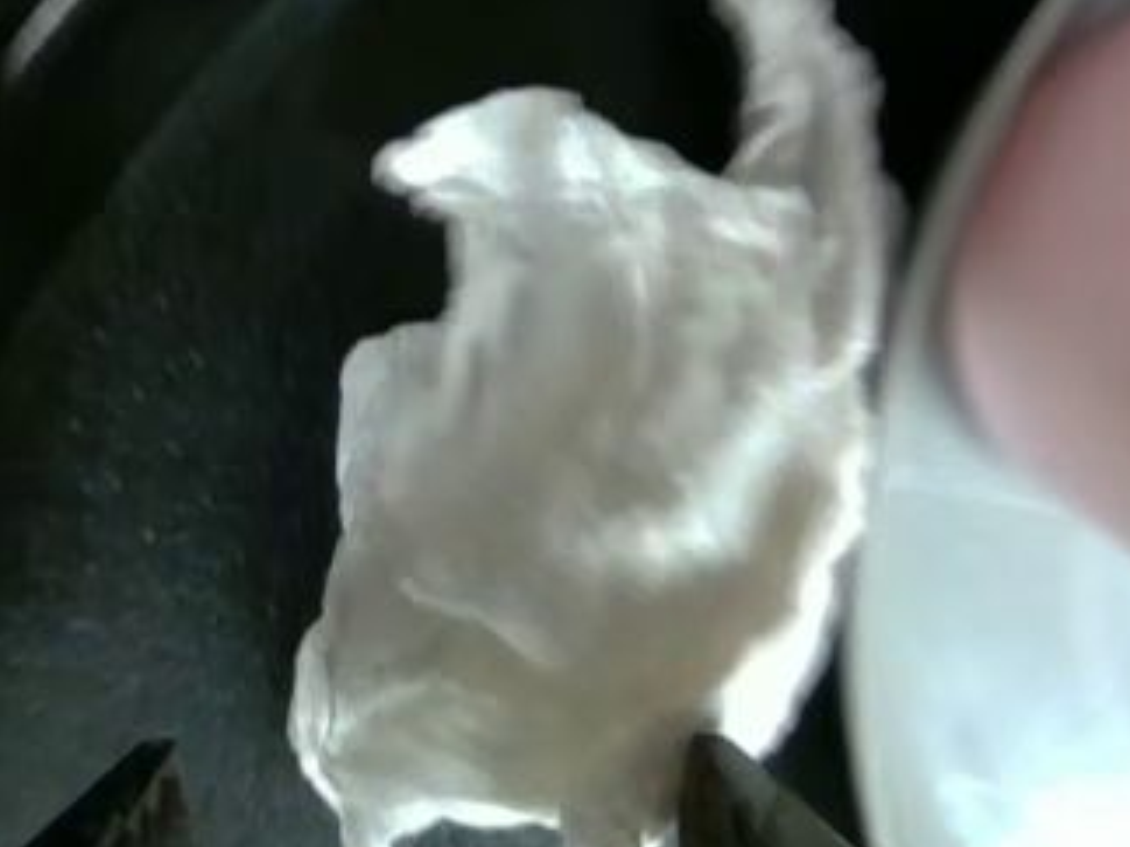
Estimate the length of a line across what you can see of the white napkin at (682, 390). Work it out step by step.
Physical size: about 4.8 cm
Edges: (365, 341), (867, 419)
Size in the image = sqrt((867 - 365)^2 + (419 - 341)^2) = 508 px
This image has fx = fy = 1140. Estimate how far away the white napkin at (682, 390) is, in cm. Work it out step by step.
Depth = focal length * physical size / size in the image = 1140 * 4.8 / 508 = 10.8 cm
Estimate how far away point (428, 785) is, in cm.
10.2
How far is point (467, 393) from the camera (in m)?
0.10
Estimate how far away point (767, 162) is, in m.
0.11
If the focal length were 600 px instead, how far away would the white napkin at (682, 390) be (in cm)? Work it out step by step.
Depth = focal length * physical size / size in the image = 600 * 4.8 / 508 = 5.7 cm
